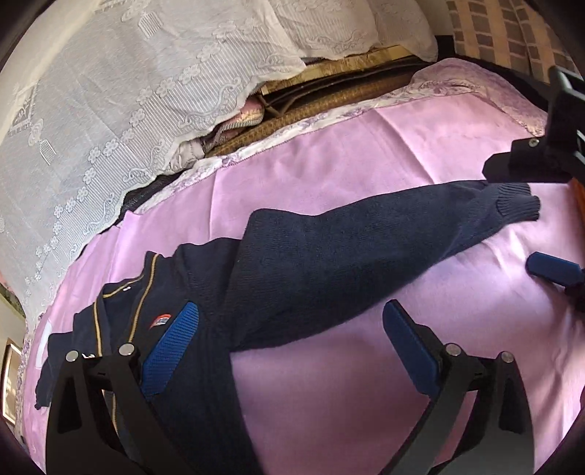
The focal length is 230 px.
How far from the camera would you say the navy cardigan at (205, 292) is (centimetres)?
18.5 cm.
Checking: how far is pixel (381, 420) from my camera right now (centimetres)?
8.0 cm.
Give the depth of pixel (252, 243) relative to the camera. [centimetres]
17.9 cm.
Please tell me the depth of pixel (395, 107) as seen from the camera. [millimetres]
266 mm.
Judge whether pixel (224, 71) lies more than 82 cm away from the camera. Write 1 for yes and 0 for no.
0
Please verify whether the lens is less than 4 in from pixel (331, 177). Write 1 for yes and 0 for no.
0
